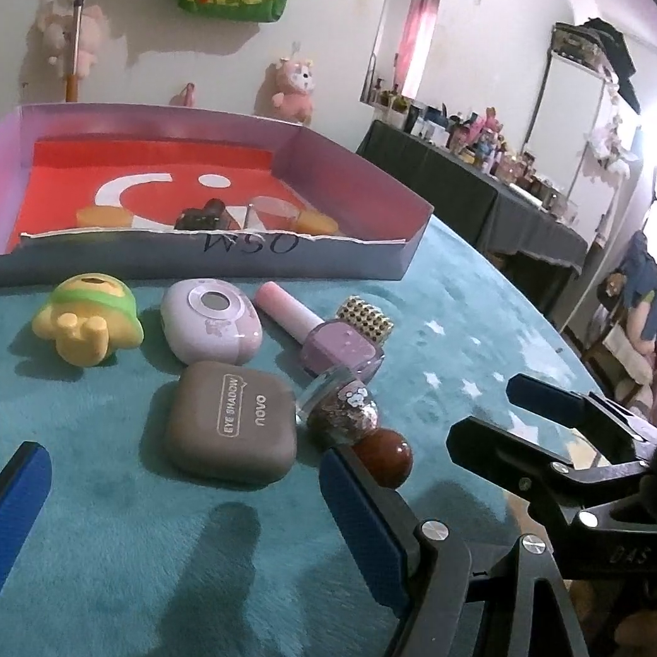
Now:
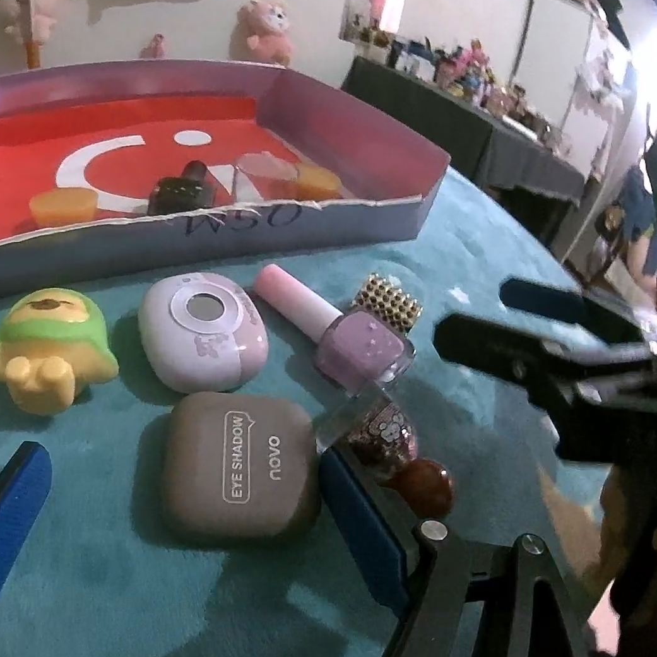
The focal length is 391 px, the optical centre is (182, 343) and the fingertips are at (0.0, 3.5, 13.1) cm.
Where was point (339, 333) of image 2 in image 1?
[320, 335]
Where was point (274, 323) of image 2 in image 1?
[268, 326]
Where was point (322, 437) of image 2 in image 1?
[301, 405]
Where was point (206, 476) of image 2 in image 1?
[204, 416]
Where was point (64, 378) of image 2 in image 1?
[103, 332]
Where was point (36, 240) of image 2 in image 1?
[87, 235]
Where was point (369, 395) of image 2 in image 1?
[340, 371]
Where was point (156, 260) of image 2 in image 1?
[176, 271]
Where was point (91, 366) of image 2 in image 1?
[121, 331]
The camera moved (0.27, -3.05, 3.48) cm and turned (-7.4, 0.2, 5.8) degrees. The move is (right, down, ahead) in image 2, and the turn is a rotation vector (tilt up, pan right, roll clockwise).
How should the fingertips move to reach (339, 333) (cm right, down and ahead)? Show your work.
In image 1: (320, 335)
Lens distortion: small
Without the rotation = (320, 335) rotated by (7.4, -0.2, -5.8) degrees = (316, 270)
Shift in y = 270 − 333 = -63 px
Pixels from centre = 270 − 343 = -73 px
Depth = (focal length × move down − pixels from centre × move ahead) / shift = (391 × (-3.05) − (-73) × 3.48) / (-63) = (-1192.55 − (-254.04)) / (-63) = -938.51 / (-63) = 14.9 cm
Right of the camera ≈ 6.3 cm
Down from the camera ≈ -0.4 cm
From the fingertips = (right, down, depth) − fingertips = (6.3, -0.4, 14.9) − (0.0, 3.5, 13.1) = (6.3, -3.9, 1.8) cm
If I closed now, would that point be between the fingertips? no
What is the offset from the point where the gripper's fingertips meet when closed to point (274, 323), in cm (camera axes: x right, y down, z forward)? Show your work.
In image 1: (268, 326)
Lens distortion: small
Without the rotation = (268, 326) rotated by (7.4, -0.2, -5.8) degrees = (263, 266)
Shift in y = 266 − 323 = -57 px
Pixels from centre = 266 − 343 = -77 px
Depth = (focal length × move down − pixels from centre × move ahead) / shift = (391 × (-3.05) − (-77) × 3.48) / (-57) = (-1192.55 − (-267.96)) / (-57) = -924.59 / (-57) = 16.2 cm
Right of the camera = (x − centre x) × depth / focal length = (274 − 182) × 16.2 / 391 = 3.8 cm
Down from the camera = (y − centre y) × depth / focal length = (323 − 343) × 16.2 / 391 = -0.8 cm
From the fingertips = (right, down, depth) − fingertips = (3.8, -0.8, 16.2) − (0.0, 3.5, 13.1) = (3.8, -4.3, 3.1) cm
If I closed now, would that point be between the fingertips? no
